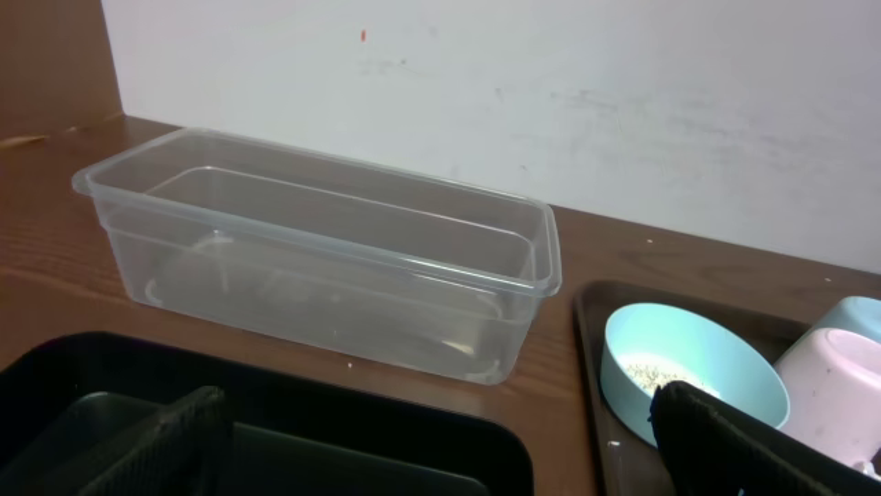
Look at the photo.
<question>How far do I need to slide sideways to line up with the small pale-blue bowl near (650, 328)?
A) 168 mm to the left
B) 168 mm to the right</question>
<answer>B</answer>
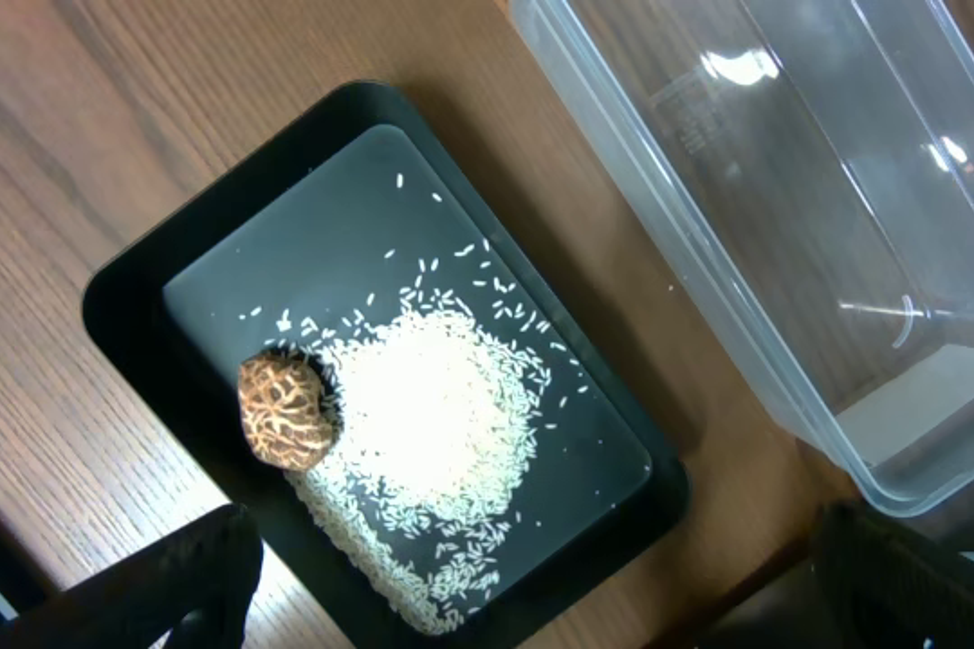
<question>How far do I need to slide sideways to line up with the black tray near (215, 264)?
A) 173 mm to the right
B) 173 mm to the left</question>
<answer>B</answer>
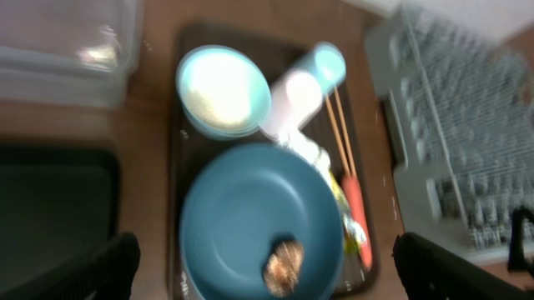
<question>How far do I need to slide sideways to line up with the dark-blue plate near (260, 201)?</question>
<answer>10 mm to the left</answer>
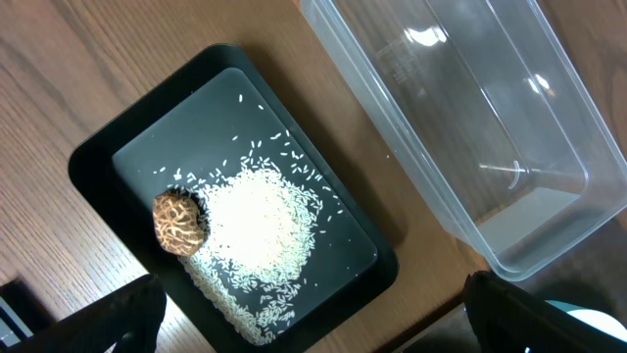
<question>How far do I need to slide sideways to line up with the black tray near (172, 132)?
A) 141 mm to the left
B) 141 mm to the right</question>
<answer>A</answer>
